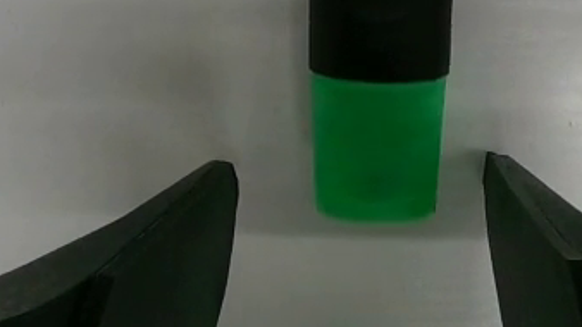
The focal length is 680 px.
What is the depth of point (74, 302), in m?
0.075
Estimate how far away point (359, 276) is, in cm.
16.7
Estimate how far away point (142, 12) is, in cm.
14.4
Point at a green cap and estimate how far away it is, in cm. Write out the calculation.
Pixel: (379, 150)
Opposite edges: (313, 147), (439, 150)
Apparent span = sqrt((439 - 313)**2 + (150 - 147)**2) = 126 px
Physical span ~ 2.6 cm
Distance from the camera = focal length * physical span / apparent span = 680 * 2.6 / 126 = 14.0 cm
